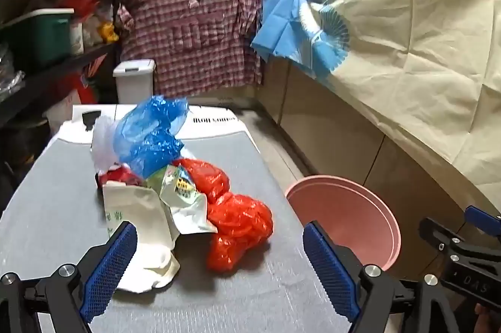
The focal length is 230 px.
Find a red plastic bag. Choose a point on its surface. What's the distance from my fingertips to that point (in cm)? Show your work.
Where the fingertips would meet: pixel (220, 220), depth ≈ 13.1 cm
Red plastic bag: pixel (211, 180), depth ≈ 27.0 cm
Ahead = object depth − fingertip depth = 27.0 − 13.1 = 13.9 cm
Right of the fingertips ≈ -1.1 cm
Down from the fingertips ≈ -1.0 cm
Straight-line distance = √(ahead² + right² + down²) = √(13.9² + (-1.1)² + (-1.0)²) = 14.0 cm
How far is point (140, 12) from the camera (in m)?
0.979
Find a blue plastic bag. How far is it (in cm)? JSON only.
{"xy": [144, 141], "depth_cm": 26.3}
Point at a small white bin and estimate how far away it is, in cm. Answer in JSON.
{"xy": [133, 75], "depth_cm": 96.8}
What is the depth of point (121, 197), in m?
0.248
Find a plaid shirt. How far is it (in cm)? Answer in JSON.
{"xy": [200, 50], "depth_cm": 116.8}
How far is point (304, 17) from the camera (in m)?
0.662
